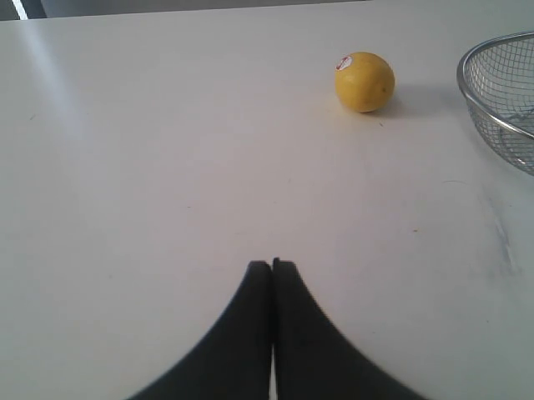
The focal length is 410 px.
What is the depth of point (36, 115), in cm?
42.7
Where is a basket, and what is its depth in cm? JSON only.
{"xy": [501, 83], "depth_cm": 40.0}
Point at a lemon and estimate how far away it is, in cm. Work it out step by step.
Position in the image: (367, 83)
Endpoints: (335, 82), (395, 82)
Span in pixels = 395 - 335 = 60 px
Physical span ≈ 5.6 cm
Depth = focal length · physical span / span in pixels = 410 · 5.6 / 60 = 38.3 cm
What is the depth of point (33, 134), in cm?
40.0
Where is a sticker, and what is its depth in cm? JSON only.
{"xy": [344, 62], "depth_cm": 39.9}
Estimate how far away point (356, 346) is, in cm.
23.1
